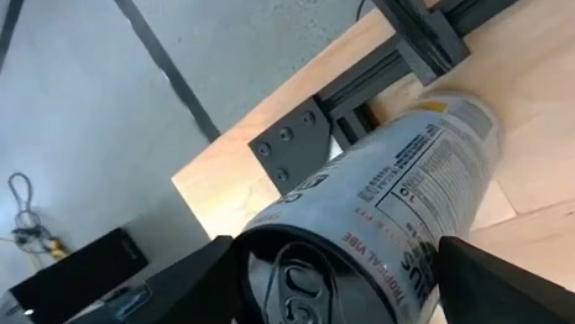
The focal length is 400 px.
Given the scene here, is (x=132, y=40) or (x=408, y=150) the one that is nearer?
(x=408, y=150)

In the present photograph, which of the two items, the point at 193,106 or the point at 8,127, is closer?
the point at 193,106

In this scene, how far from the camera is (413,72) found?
7.71 inches

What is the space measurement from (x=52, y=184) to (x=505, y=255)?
231.6 cm

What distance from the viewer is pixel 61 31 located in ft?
5.35

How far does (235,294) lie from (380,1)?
0.469ft

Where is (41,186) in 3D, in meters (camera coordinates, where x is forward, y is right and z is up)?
(2.167, -1.338, -0.132)

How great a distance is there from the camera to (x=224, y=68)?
1.28 m

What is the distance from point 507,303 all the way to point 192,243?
1.69 metres

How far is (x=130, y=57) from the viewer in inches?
58.30

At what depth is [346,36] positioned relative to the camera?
0.23m

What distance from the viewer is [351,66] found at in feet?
0.71

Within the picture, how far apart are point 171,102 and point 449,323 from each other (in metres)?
1.46

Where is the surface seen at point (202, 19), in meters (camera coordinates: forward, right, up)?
(1.267, -0.263, 0.439)

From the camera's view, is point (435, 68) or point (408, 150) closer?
point (408, 150)

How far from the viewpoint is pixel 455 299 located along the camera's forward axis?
92 mm

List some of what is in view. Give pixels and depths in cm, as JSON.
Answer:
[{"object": "shiny can", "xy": [367, 254], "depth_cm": 8.9}]

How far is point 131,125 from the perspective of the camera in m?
1.61
